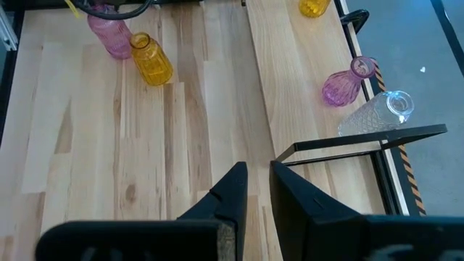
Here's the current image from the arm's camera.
Measure the straight-line distance from the small amber vase @ 150,59 to the ribbed pink vase @ 342,85. Answer: 0.342 metres
How wide should I open the fingers to get around the small amber vase @ 150,59? Answer: 0.056 metres
How far away from the viewer does the small amber vase @ 150,59 sit? Answer: 0.429 metres
What's the physical length of the small amber vase @ 150,59? Answer: 0.111 metres
